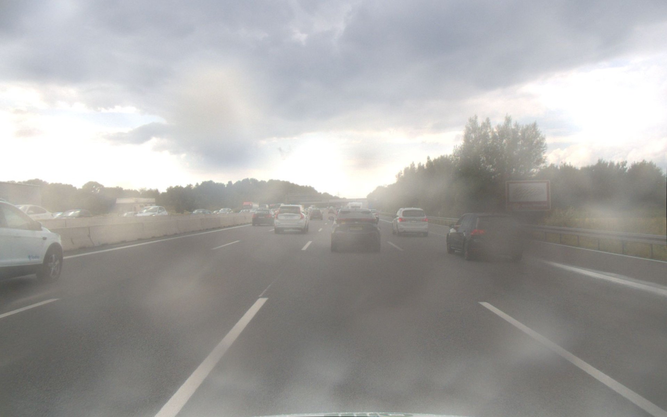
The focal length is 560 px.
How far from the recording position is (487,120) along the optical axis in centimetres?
5678

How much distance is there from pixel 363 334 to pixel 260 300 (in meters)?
2.85

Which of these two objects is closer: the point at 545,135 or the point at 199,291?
the point at 199,291

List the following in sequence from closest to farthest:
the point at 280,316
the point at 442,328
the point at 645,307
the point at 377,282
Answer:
1. the point at 442,328
2. the point at 280,316
3. the point at 645,307
4. the point at 377,282

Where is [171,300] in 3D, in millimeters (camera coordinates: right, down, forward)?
(-2770, 1494, 9272)

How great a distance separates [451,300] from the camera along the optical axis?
370 inches

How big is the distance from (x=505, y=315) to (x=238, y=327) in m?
3.76

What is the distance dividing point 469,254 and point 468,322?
883 cm

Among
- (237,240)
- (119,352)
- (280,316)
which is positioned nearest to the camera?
(119,352)

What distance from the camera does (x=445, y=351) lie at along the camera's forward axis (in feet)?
19.6

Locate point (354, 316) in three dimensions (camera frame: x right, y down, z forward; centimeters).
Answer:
(22, 150, 794)

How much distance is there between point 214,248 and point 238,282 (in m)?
9.73

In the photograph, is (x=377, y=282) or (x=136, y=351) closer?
(x=136, y=351)

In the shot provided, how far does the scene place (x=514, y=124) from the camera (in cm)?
5225

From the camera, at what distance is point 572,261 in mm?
15986

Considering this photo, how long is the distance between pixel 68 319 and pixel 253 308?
252 cm

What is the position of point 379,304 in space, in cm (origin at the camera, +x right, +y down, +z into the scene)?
(65, 150, 889)

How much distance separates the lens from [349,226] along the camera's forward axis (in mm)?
18761

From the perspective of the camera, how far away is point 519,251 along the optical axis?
635 inches

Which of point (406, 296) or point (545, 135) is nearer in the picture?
point (406, 296)

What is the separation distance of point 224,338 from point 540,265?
11.6 m

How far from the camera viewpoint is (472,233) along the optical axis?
1611 cm

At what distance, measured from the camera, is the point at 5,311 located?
8.14 m
